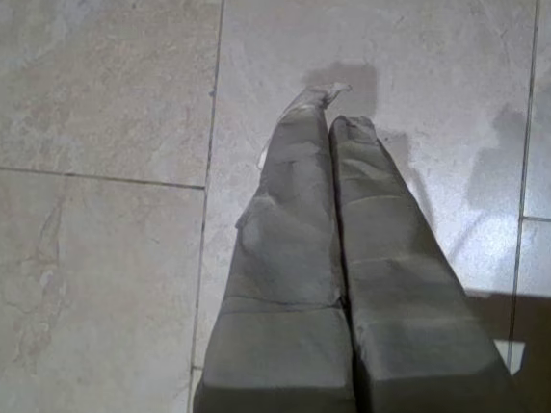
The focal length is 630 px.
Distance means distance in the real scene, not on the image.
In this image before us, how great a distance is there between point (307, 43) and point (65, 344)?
469 millimetres

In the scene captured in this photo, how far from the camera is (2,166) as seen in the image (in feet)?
2.612

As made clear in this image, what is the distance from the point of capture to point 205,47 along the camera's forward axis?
2.365 ft

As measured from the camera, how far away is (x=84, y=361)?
0.778 m

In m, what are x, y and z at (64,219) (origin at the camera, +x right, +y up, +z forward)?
(-0.263, -0.016, 0.777)

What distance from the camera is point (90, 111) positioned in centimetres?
76.1

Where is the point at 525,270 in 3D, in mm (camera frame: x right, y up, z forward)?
(258, -65, 653)

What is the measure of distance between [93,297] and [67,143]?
19.3 centimetres

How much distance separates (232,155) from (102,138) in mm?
168

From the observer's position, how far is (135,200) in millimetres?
750

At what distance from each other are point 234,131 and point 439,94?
23.1cm

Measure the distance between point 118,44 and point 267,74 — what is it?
0.193 m

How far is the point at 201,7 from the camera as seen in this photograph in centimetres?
71.9

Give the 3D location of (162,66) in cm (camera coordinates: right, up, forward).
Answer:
(-13.5, 16.7, 73.5)

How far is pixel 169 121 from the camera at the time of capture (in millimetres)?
736

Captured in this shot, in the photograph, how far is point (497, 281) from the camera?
65.9 centimetres

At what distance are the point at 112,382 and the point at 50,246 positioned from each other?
7.21 inches

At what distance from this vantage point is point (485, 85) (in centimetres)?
65.0
